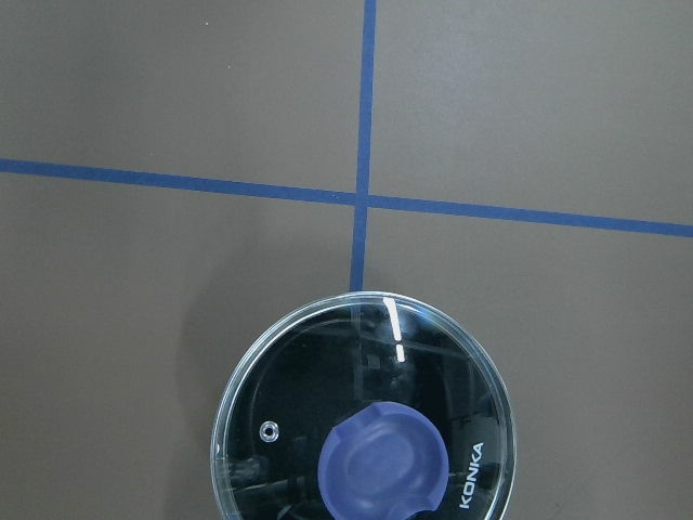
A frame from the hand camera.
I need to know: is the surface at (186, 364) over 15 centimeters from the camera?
Yes
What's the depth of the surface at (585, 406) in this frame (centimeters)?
39.4
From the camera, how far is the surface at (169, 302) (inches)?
14.6
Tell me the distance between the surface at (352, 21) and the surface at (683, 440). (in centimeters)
43.2
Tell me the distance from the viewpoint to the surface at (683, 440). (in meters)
0.399
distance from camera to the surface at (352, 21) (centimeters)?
41.3
